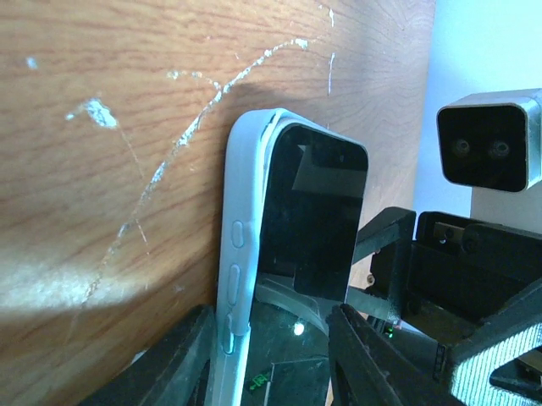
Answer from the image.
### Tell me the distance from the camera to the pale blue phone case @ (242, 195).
9.0 centimetres

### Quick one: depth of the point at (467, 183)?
17.0 centimetres

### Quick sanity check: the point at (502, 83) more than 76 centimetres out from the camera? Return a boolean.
false

